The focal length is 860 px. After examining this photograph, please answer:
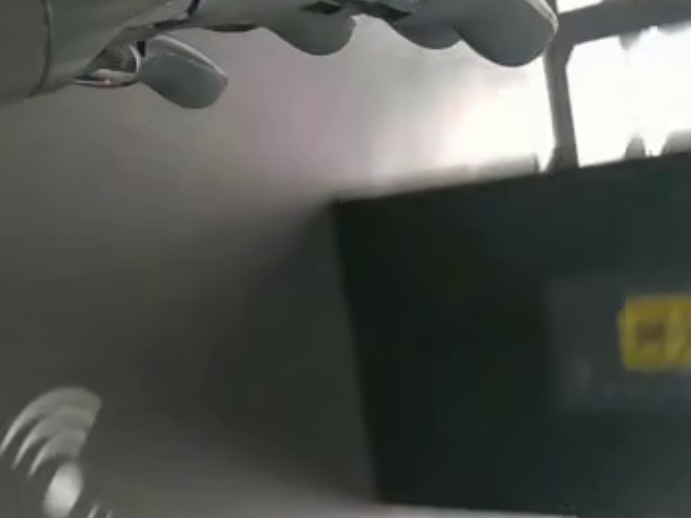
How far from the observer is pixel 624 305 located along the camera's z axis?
0.328 m

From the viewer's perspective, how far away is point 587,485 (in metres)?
0.346

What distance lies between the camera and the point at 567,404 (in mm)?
346

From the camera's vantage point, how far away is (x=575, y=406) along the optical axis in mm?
344

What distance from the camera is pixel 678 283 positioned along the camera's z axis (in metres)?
0.317

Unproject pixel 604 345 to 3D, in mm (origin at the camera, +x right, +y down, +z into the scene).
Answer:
(101, 34, 335)

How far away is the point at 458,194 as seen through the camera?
36.3 cm

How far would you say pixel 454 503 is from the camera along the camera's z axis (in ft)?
1.253

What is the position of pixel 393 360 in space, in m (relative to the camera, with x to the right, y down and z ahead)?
(0.021, 0.046, 0.390)

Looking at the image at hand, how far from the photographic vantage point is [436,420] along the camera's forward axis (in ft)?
1.249

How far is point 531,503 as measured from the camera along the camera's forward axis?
0.361m

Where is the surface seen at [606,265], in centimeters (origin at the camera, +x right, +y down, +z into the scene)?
(10.0, 0.3, 33.0)
